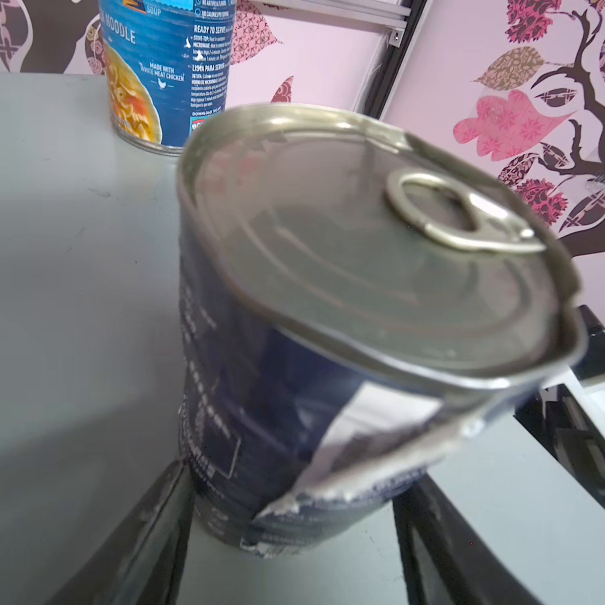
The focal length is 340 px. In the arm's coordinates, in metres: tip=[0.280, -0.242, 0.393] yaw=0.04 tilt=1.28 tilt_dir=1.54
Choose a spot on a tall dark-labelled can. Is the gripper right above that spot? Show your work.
Tall dark-labelled can: pixel (168, 47)
Going straight down, the gripper lands at: (264, 519)
Error right in the image ≈ -0.081 m
Error up in the image ≈ 0.208 m
Image right, in the arm's axes = (cos(yaw), sin(yaw)) = (cos(0.04), sin(0.04)) = (0.999, 0.040)
Image up, in the arm's axes = (-sin(yaw), cos(yaw)) = (-0.040, 0.999)
Move = error right × image right + error up × image up = -0.081 × (0.999, 0.040) + 0.208 × (-0.040, 0.999) = (-0.089, 0.205) m
Target = tip + move = (0.280, -0.242) + (-0.089, 0.205) = (0.191, -0.037) m
Distance to move = √((-0.089)² + 0.205²) = 0.223 m
Lined up (within 0.02 m)? 0.223 ≥ 0.02, so no
